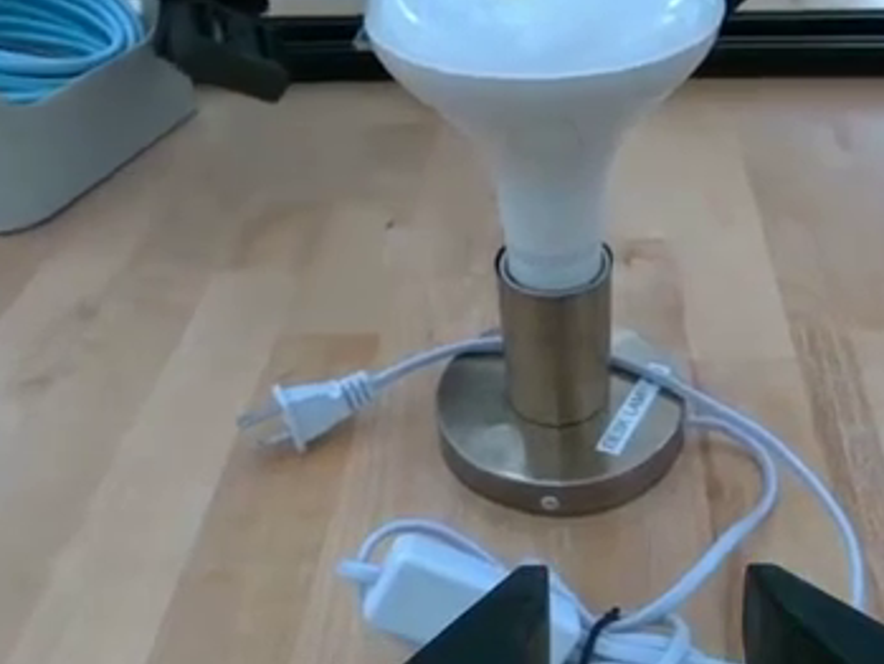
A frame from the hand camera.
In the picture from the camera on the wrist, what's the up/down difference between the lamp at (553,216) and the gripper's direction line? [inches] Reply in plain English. Offset is 1.5 inches up.
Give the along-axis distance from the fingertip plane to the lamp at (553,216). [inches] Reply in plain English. That'd be 6.1 inches.
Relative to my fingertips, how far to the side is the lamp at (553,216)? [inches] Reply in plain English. Should be 0.6 inches to the left.
